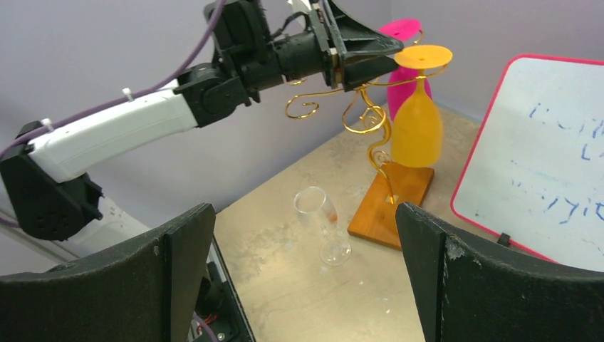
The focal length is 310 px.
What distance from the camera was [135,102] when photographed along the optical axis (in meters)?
0.37

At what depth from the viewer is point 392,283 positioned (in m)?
0.57

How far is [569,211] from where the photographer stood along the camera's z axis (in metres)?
0.46

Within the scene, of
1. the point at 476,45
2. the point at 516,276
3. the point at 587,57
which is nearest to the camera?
the point at 516,276

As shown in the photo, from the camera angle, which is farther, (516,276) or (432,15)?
(432,15)

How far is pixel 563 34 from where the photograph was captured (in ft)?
1.68

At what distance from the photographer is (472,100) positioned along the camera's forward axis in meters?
0.77

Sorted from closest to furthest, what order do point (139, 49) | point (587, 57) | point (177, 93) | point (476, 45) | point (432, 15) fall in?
point (177, 93) → point (587, 57) → point (139, 49) → point (476, 45) → point (432, 15)

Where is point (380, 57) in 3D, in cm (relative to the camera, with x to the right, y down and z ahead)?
(9.8, -15.9, 41.4)

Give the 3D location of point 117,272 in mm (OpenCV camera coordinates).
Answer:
(-46, 23, 74)

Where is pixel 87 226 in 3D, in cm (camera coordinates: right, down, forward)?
(-29.3, 6.8, 40.7)

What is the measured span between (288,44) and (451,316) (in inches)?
14.29

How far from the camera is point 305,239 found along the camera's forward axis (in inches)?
27.62

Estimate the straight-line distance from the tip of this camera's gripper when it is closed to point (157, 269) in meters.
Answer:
0.07

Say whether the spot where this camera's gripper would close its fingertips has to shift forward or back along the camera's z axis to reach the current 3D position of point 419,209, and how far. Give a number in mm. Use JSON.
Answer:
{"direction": "back", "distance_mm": 22}

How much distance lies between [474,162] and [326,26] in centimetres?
37.1

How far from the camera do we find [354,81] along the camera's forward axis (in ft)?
1.37

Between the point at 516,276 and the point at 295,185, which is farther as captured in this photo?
the point at 295,185

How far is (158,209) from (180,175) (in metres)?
0.11

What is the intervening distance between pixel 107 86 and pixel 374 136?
0.64 metres

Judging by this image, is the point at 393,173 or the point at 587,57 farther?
the point at 393,173

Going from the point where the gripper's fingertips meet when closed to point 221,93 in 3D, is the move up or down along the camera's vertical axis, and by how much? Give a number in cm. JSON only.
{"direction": "up", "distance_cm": 11.5}

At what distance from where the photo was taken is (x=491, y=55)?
652 millimetres

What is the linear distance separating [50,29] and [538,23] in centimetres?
85.7

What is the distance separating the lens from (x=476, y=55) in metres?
0.68

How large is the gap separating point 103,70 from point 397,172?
0.65m

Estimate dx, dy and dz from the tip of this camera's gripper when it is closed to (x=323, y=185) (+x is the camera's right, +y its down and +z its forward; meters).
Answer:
(0.041, 0.009, 0.649)
